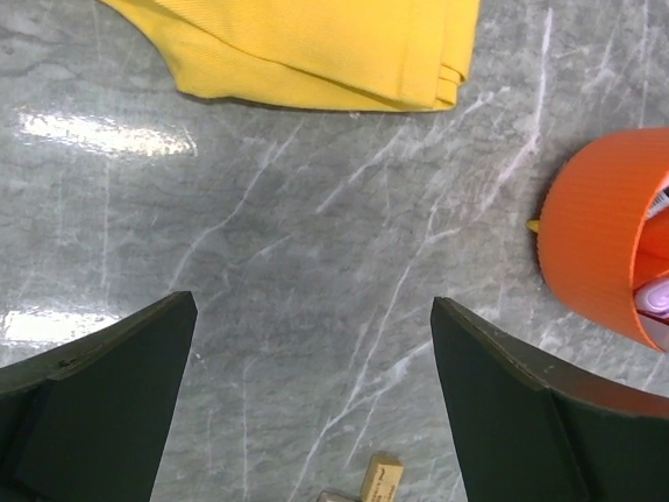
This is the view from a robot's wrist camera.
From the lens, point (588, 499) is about 6.4cm away.
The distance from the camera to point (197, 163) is 26.1cm.
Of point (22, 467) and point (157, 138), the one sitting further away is point (157, 138).
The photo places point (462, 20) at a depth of 28.9cm.
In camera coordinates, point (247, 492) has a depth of 30.5cm.
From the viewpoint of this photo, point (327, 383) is 31.3cm away.
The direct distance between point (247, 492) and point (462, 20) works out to 34.0cm.
